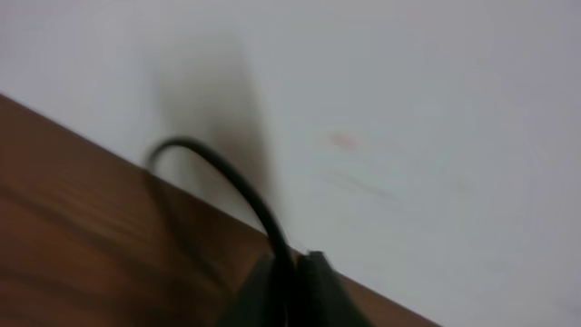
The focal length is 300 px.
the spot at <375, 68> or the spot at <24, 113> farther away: the spot at <24, 113>
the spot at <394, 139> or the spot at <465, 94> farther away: the spot at <394, 139>
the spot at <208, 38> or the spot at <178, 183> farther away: the spot at <178, 183>
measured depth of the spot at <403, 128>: 19 cm
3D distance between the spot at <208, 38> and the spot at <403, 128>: 14 cm
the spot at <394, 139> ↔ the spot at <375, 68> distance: 5 cm
